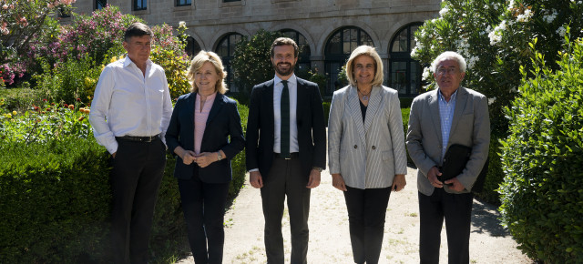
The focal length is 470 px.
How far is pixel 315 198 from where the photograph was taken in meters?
8.02

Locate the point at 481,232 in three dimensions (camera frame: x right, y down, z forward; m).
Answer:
(2.45, 1.30, 6.10)

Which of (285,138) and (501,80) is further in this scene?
(501,80)

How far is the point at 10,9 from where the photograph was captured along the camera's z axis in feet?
21.3

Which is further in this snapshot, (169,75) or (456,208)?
(169,75)

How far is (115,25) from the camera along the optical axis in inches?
552

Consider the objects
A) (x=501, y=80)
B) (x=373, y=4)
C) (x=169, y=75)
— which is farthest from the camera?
(x=373, y=4)

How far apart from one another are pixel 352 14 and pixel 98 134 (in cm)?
1866

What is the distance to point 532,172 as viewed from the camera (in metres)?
3.74

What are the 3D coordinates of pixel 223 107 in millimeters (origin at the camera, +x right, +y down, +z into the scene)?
(-604, -215, 4211)

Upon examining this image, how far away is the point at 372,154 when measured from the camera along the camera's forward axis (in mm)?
4113

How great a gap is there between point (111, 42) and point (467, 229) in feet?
39.4

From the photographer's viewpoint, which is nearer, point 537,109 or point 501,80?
point 537,109

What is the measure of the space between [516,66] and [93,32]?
37.9ft

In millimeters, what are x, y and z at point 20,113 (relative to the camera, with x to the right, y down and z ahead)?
(-5260, -362, 9180)

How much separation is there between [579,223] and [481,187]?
2.43 ft

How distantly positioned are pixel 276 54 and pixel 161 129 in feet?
4.40

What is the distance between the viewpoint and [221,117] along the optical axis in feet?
13.7

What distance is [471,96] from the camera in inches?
154

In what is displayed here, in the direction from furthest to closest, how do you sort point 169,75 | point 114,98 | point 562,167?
point 169,75 > point 114,98 > point 562,167

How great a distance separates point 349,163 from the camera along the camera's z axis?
4145 mm

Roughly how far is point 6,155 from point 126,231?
120cm

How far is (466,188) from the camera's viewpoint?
379 cm
